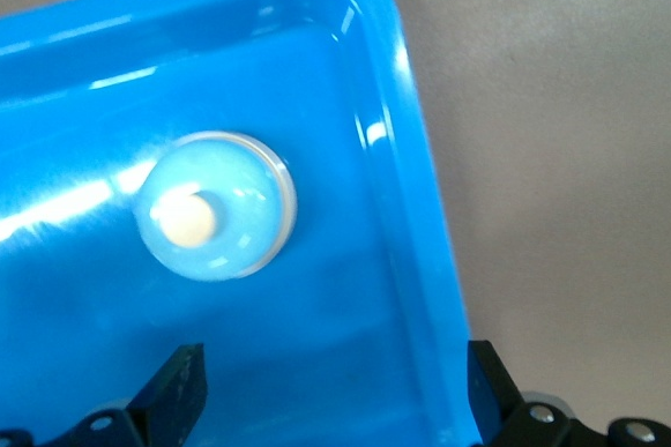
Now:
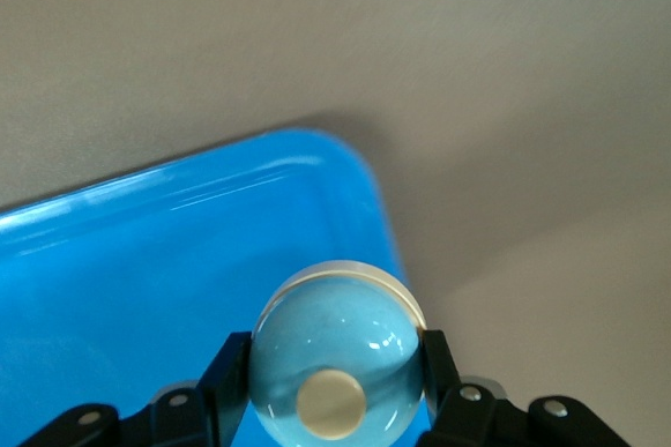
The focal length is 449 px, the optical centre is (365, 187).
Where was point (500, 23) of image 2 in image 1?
out of view
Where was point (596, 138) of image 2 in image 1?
out of view
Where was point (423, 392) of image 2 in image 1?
on the gripper
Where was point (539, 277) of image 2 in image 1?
[608, 181]
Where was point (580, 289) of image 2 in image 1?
[660, 200]
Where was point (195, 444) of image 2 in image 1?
on the gripper
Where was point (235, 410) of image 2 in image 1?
on the gripper
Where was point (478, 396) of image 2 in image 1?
on the gripper
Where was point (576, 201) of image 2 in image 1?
[654, 83]
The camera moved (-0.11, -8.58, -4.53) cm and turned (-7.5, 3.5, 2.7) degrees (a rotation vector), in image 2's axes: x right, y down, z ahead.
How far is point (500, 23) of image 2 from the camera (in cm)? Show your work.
Same point in image 1: out of view, so can't triangulate
Estimated depth ≈ 21.7 cm
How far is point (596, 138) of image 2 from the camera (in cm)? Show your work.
Same point in image 1: out of view, so can't triangulate
Estimated depth ≈ 23.3 cm
